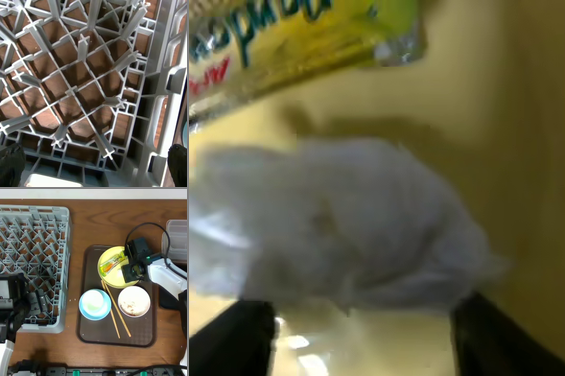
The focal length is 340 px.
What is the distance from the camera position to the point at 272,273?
0.086 m

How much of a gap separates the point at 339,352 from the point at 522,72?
91 mm

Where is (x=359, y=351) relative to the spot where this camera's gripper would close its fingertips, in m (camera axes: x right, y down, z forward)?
(0.000, 0.013, 0.003)

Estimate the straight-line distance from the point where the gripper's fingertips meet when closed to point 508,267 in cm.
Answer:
4.3

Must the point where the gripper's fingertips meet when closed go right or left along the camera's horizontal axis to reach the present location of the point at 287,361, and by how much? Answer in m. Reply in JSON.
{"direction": "left", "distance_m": 0.022}

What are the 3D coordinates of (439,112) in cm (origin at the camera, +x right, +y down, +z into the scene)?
(1.6, -2.0, 9.1)

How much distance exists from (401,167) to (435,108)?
19 mm

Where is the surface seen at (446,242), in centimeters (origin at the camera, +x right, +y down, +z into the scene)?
(1.7, 1.4, 8.7)

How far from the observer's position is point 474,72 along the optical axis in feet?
0.288

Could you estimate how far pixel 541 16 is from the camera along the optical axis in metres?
0.080

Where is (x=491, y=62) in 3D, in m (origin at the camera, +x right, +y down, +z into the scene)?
(0.029, -0.032, 0.087)

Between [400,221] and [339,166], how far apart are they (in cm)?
2.0

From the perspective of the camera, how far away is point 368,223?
0.084 metres

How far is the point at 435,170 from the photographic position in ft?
0.295

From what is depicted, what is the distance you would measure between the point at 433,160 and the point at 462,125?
12 millimetres

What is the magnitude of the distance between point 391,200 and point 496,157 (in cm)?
3.1

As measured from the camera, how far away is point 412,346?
96 millimetres

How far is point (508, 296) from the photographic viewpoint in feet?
0.318

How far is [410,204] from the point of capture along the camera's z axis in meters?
0.085

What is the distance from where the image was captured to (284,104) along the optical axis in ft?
0.283
